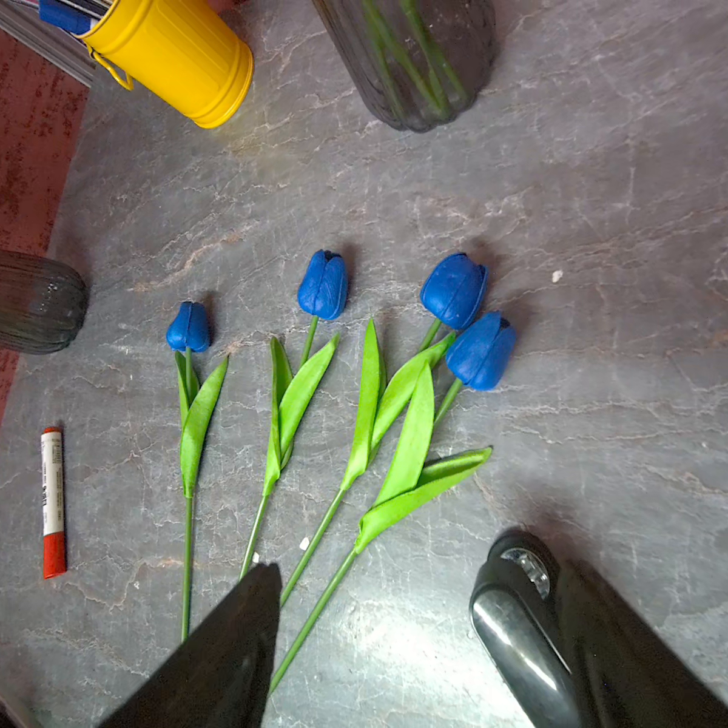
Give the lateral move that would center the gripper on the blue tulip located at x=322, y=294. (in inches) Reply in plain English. The side-to-side move that centers the gripper on the blue tulip located at x=322, y=294 is 2.6 in left.
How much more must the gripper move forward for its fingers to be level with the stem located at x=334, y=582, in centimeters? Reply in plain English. The remaining forward travel before the fingers are even with the stem located at x=334, y=582 is 11.5 cm.
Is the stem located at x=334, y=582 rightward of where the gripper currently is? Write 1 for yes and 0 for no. 0
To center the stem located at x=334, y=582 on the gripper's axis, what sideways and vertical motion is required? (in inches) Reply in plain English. Aligning the claw with the stem located at x=334, y=582 in the gripper frame takes 2.1 in left and 6.2 in down.
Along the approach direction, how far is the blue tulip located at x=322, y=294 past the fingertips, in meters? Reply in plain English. The along-axis distance from the fingertips to the blue tulip located at x=322, y=294 works out to 0.211 m.
